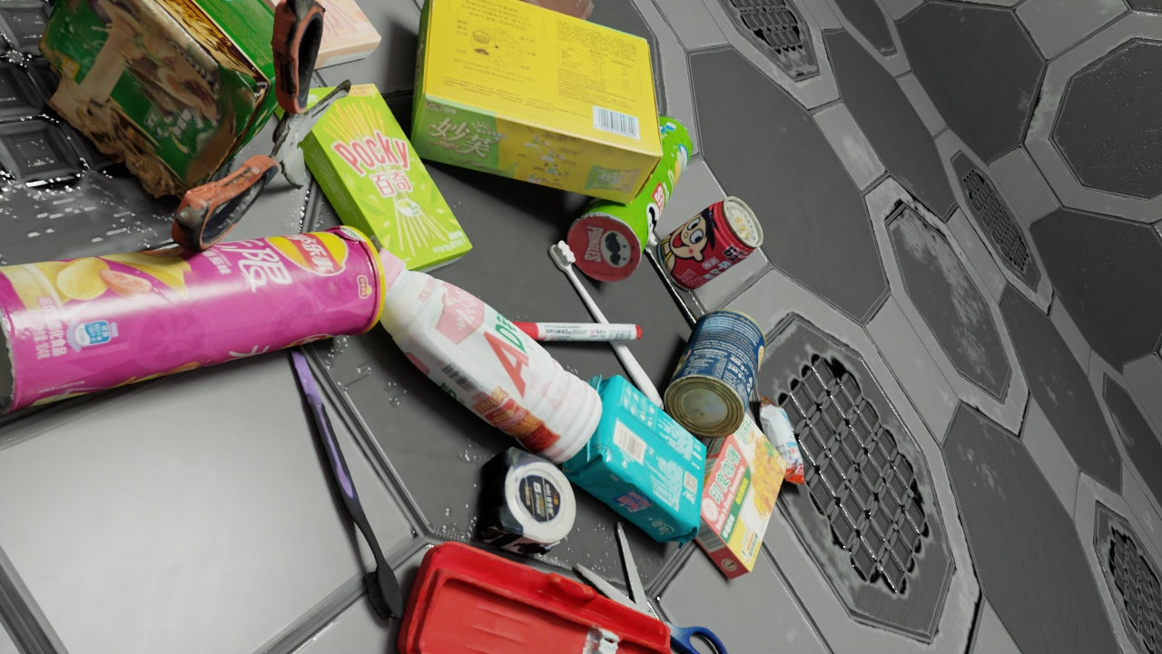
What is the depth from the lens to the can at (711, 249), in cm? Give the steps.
Edges: (667, 272), (755, 214)
True size across the line of sight ≈ 11.1 cm
Apparent size = √((755 − 667)² + (272 − 214)²) = 105 px
Focal length ≈ 830 px
Depth = focal length × true size / apparent size = 830 × 11.1 / 105 = 87.7 cm
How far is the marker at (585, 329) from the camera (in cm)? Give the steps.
Edges: (523, 331), (642, 333)
True size across the line of sight ≈ 10.2 cm
Apparent size = √((642 − 523)² + (333 − 331)²) = 119 px
Depth = focal length × true size / apparent size = 830 × 10.2 / 119 = 71.1 cm
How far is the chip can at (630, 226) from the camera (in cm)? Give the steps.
Edges: (690, 138), (581, 270)
True size across the line of sight ≈ 17.4 cm
Apparent size = √((690 − 581)² + (270 − 138)²) = 171 px
Depth = focal length × true size / apparent size = 830 × 17.4 / 171 = 84.5 cm
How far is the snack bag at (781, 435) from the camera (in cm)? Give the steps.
Edges: (764, 396), (801, 484)
True size across the line of sight ≈ 10.0 cm
Apparent size = √((801 − 764)² + (484 − 396)²) = 95 px
Depth = focal length × true size / apparent size = 830 × 10.0 / 95 = 87.4 cm
